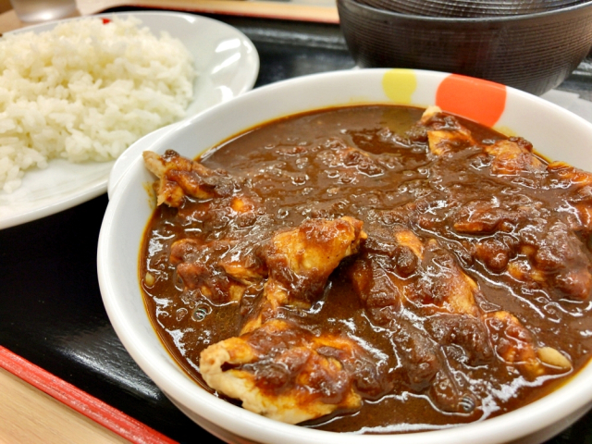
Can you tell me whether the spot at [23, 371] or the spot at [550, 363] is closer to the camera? Closer: the spot at [550, 363]
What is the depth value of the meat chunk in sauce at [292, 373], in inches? It's 6.5 in away.
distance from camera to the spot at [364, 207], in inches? It's about 8.6 in away.
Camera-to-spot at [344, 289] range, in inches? Somewhere near 7.6 in.
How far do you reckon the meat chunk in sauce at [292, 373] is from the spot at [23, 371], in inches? I get 3.9 in.
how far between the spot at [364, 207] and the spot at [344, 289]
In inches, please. My estimate is 1.5 in.
